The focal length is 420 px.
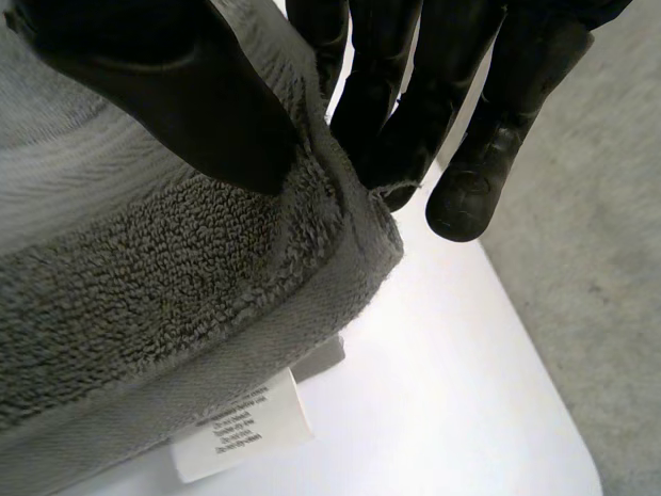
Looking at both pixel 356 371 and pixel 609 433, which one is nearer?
pixel 356 371

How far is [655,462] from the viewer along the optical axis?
53.1 cm

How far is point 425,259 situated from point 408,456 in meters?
0.222

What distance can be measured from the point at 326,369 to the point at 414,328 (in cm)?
13.0

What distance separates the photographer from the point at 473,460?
366mm

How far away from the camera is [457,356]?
42.5cm

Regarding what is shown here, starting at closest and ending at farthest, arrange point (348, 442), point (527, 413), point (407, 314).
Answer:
1. point (348, 442)
2. point (407, 314)
3. point (527, 413)

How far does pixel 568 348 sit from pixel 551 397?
0.071 metres

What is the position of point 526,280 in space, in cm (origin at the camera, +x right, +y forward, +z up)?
(27.9, 60.1, -4.6)

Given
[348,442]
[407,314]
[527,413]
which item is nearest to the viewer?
[348,442]

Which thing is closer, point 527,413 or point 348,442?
point 348,442

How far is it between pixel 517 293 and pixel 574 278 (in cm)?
7.6

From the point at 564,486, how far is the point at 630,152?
15.87 inches

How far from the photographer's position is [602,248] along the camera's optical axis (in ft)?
1.774

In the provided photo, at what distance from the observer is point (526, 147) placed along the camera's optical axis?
0.584 m

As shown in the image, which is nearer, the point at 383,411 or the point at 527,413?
the point at 383,411

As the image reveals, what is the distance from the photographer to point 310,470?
248mm

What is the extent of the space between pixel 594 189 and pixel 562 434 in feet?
1.038

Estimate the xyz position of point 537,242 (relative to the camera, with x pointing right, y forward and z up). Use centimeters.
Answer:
(29.0, 58.7, 0.7)

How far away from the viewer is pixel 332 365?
0.966 ft

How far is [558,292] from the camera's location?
1.895 feet

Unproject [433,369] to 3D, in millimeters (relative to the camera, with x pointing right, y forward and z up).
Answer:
(93, 381, -110)

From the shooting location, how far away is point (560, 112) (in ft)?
1.819
